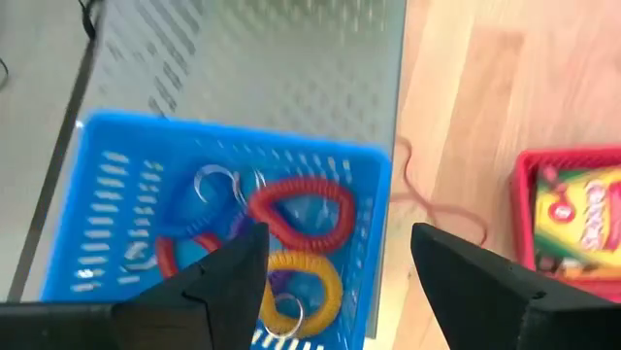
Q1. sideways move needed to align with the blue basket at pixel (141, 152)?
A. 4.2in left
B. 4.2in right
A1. A

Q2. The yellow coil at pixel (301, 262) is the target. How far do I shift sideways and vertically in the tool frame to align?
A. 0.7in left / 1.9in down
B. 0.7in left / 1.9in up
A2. A

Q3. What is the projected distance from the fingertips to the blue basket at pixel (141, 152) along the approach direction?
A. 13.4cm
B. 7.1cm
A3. B

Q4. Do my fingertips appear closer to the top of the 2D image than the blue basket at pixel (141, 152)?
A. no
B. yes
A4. A

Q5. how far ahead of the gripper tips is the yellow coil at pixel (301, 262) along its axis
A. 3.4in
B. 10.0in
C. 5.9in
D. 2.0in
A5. D

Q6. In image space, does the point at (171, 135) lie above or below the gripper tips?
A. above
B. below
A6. A

